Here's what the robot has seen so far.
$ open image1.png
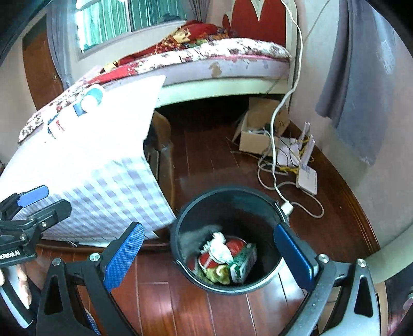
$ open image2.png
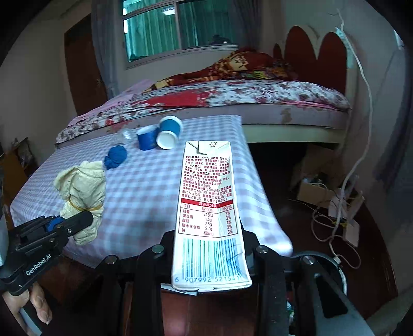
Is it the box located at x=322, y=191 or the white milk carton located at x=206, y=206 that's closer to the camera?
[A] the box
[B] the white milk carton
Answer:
[B]
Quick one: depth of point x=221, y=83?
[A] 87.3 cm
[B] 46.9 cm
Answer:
[A]
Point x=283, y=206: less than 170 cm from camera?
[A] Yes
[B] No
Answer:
[A]
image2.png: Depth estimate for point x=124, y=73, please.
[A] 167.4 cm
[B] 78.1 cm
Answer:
[A]
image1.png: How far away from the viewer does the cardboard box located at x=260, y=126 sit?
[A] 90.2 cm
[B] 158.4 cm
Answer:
[A]
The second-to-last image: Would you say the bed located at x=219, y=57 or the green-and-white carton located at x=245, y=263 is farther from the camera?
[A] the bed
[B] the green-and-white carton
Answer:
[A]
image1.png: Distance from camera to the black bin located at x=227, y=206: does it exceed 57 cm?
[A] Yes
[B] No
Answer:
[B]
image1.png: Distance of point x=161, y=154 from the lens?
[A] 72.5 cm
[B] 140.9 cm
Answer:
[A]
